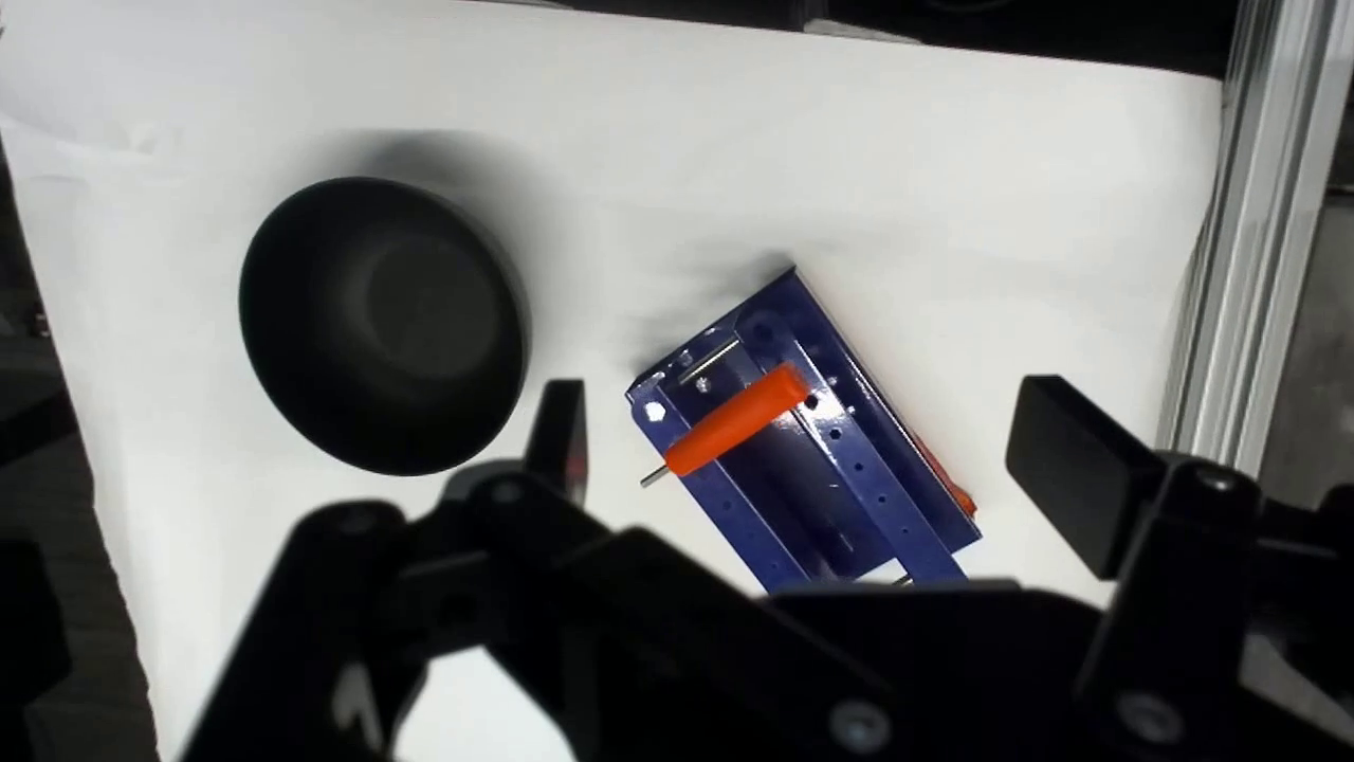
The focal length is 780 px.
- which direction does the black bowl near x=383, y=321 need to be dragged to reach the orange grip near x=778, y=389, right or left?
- Right.
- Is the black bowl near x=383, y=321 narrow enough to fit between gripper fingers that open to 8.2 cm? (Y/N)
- N.
